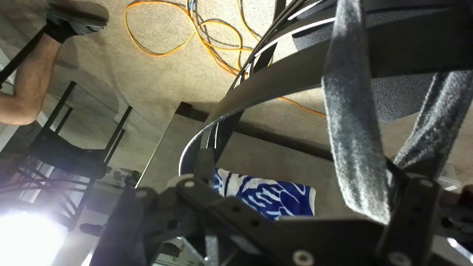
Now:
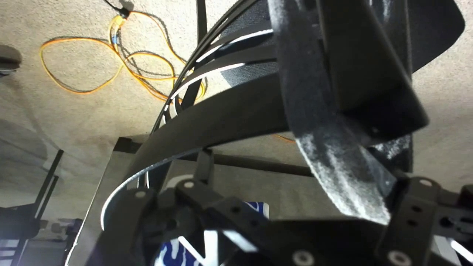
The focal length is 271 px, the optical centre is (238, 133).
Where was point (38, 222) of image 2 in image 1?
[105, 166]
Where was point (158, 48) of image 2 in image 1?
[231, 17]
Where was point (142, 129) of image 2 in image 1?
[203, 97]
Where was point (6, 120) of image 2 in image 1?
[90, 73]
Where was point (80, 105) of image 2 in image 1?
[152, 67]
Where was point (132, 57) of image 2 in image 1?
[204, 24]
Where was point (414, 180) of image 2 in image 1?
on the gripper
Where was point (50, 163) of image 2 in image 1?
[120, 117]
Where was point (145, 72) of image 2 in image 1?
[214, 40]
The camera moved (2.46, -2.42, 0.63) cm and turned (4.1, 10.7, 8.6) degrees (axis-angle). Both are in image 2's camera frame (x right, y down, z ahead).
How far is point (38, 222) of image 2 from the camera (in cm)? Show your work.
In image 1: (105, 166)
Lens distortion: small
With the camera's turn undone = (105, 166) rotated by (-4.1, -10.7, -8.6) degrees = (42, 218)
Shift in x = 42 - 38 = 4 px, too small to triangulate
Depth by eye ≈ 177.8 cm
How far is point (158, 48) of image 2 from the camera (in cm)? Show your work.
In image 1: (231, 17)
Lens distortion: small
With the camera's turn undone = (231, 17) rotated by (-4.1, -10.7, -8.6) degrees = (165, 43)
Shift in x = 165 - 158 = 7 px, too small to triangulate
Depth by eye ≈ 117.9 cm
